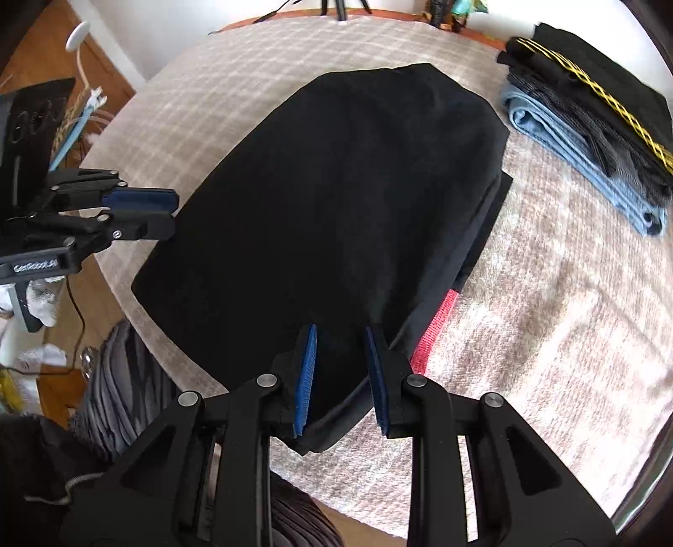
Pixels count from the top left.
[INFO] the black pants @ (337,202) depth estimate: 14.7 centimetres
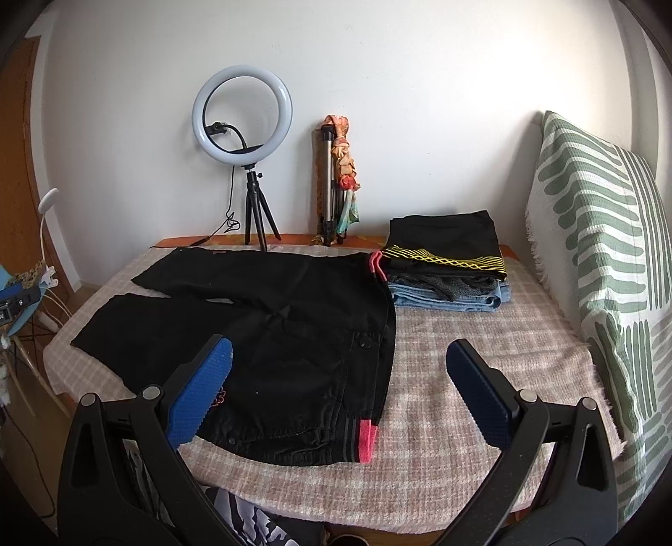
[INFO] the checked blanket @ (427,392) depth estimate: 29.8 centimetres
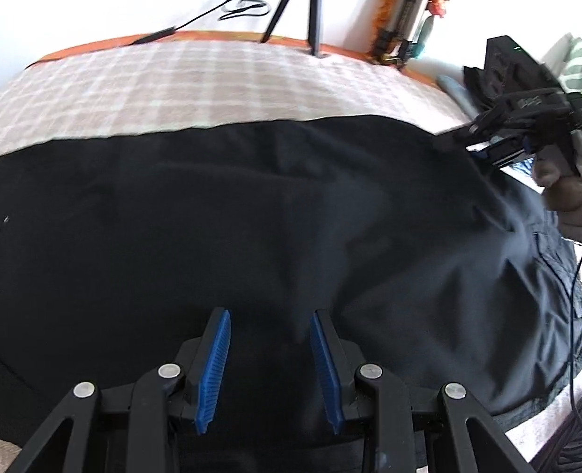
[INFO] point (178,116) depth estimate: 22.1 centimetres
